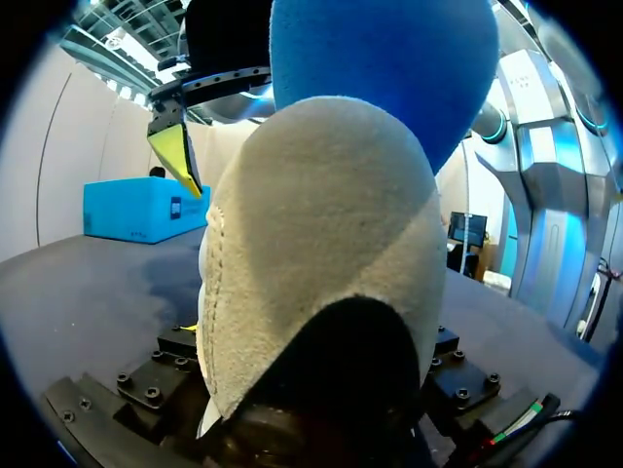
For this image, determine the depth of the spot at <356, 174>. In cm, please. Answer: Approx. 4.9 centimeters.
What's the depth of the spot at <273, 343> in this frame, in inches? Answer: Approx. 1.9 inches.
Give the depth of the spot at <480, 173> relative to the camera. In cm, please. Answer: Approx. 220.6 centimeters.
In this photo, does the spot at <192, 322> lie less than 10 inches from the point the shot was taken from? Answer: Yep.
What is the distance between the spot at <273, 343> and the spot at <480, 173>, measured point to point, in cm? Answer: Approx. 352.7 centimeters.
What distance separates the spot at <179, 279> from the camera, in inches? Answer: Approx. 8.5 inches.
